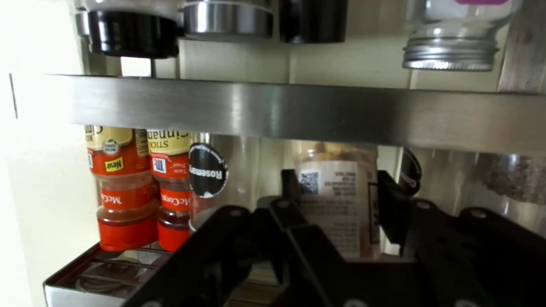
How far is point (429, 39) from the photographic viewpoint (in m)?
0.150

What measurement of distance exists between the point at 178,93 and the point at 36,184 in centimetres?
19.7

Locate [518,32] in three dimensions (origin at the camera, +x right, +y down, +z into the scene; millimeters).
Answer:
(153, -77, 197)

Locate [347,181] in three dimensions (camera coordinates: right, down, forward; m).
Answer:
(0.032, 0.012, 0.141)

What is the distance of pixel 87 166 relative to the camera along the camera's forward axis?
0.247 meters

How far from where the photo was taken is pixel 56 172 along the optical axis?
0.832ft

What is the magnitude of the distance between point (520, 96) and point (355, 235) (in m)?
0.087

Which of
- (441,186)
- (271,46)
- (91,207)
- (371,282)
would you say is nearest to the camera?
(371,282)

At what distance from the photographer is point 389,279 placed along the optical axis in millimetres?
88

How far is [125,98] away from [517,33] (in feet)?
0.770

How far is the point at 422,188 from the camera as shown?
0.187m

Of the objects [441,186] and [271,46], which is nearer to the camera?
[441,186]

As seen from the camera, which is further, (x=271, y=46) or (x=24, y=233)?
(x=24, y=233)

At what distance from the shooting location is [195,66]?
0.760 feet

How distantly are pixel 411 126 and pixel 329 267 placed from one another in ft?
0.266

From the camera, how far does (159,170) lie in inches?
8.04

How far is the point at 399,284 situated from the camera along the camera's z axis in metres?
0.087
